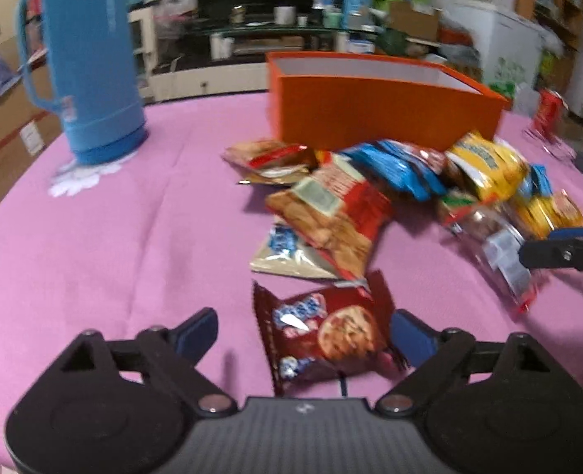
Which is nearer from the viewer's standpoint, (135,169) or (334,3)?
(135,169)

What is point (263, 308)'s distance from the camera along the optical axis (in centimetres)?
17.2

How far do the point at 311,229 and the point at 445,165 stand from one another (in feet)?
0.505

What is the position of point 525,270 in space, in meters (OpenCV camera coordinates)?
(0.173, 0.025, 0.181)

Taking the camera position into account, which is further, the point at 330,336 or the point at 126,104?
the point at 126,104

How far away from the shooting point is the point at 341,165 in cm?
24.1

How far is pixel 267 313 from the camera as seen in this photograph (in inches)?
6.68

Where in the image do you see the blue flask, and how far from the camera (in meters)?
(90,65), 0.279 meters

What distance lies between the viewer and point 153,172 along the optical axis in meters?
0.330

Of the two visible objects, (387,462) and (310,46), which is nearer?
(387,462)

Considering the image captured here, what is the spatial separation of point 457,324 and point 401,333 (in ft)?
0.303

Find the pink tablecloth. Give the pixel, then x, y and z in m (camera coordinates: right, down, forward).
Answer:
(112, 244), at (-0.161, 0.006, 0.244)

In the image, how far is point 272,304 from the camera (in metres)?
0.175

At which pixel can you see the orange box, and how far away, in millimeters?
(381, 106), 288 millimeters

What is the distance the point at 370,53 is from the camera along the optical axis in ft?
4.667

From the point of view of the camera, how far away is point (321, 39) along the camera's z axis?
1.477 metres

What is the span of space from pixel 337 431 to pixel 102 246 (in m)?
0.263

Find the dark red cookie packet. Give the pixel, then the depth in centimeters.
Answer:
(325, 336), 15.6 centimeters

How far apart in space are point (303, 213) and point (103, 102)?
0.310 meters

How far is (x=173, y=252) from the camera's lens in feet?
0.776

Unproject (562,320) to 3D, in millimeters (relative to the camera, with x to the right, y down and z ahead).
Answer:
(224, 71, 176)
